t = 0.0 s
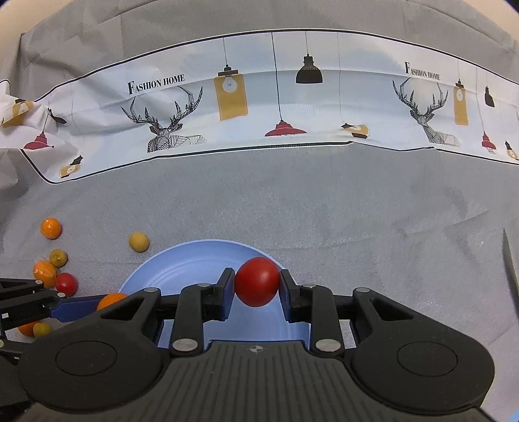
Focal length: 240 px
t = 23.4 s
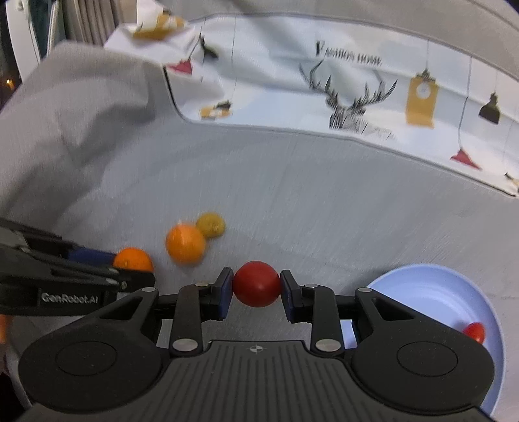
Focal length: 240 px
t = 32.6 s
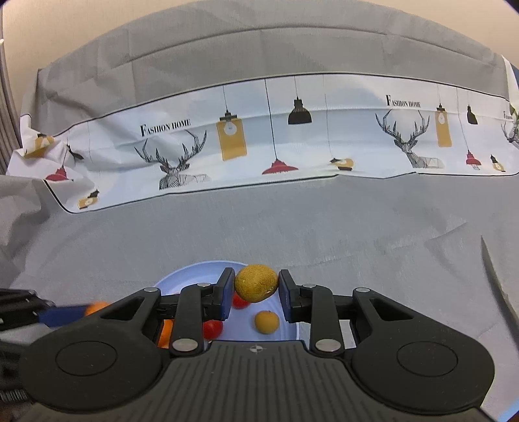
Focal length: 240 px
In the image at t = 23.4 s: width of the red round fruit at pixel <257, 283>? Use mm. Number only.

28

